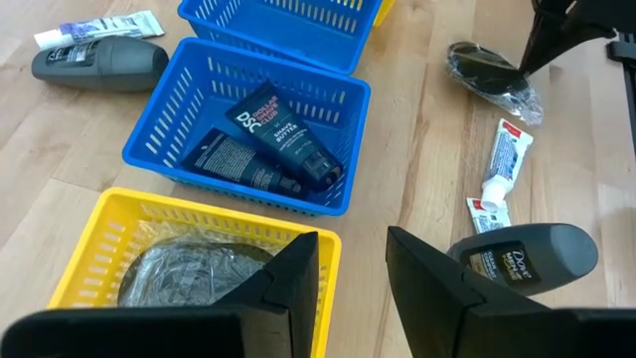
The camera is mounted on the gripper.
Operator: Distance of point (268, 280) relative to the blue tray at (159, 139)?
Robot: 20.4 cm.
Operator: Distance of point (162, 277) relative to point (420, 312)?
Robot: 16.9 cm.
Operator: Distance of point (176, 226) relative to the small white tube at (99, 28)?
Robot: 21.3 cm.
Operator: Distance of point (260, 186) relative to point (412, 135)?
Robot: 15.5 cm.
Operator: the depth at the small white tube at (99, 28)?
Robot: 29.2 cm.
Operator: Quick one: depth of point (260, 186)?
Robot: 24.4 cm.
